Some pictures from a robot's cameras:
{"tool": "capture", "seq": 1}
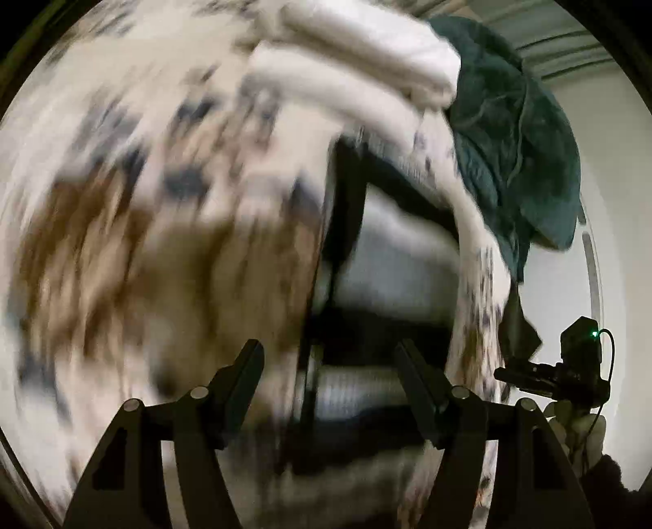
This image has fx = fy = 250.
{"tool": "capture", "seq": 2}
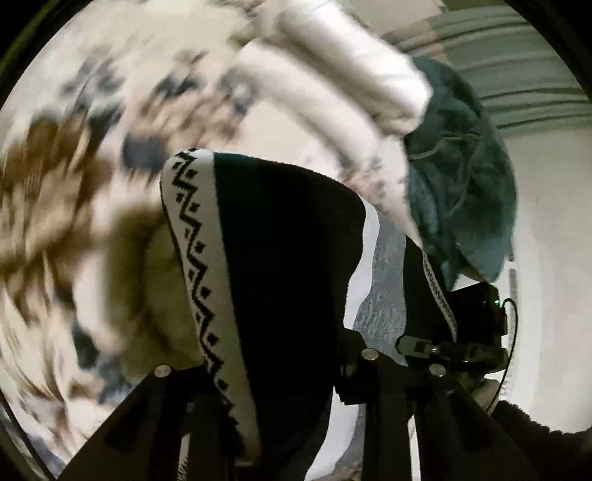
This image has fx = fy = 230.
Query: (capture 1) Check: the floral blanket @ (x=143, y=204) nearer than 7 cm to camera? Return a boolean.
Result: False
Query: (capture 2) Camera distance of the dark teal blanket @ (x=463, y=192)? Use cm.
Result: 60.1 cm
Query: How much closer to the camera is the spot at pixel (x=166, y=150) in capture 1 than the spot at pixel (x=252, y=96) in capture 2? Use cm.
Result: 9.0 cm
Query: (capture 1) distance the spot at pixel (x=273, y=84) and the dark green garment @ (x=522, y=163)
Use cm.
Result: 72.5 cm
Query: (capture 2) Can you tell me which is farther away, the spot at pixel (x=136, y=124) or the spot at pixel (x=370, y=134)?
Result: The spot at pixel (x=370, y=134)
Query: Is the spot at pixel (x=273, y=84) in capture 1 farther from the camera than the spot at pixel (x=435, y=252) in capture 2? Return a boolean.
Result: False
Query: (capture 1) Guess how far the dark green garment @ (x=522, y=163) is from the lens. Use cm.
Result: 51.7 cm
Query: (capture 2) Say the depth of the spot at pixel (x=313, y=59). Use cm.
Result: 19.9 cm
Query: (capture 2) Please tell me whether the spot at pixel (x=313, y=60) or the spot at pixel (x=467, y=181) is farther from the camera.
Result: The spot at pixel (x=467, y=181)
